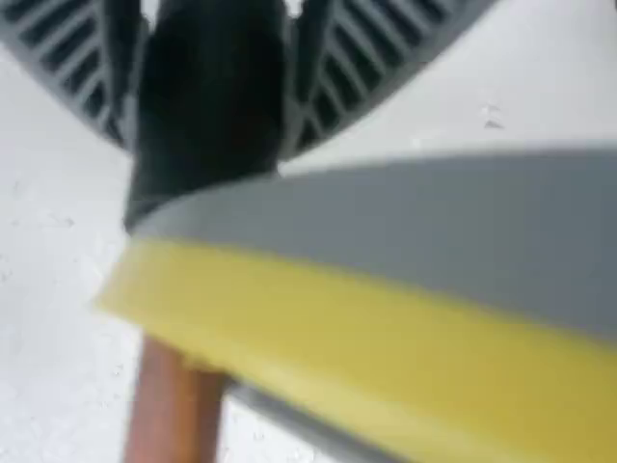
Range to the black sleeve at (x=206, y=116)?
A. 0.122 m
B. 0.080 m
B

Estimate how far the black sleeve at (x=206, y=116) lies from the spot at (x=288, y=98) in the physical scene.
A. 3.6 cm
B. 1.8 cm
B

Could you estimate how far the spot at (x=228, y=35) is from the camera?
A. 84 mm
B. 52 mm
A

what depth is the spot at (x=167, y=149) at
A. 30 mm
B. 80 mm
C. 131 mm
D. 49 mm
B

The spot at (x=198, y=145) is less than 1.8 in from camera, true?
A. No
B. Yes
A

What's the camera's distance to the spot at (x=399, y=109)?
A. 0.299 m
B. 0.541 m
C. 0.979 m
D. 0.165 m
A

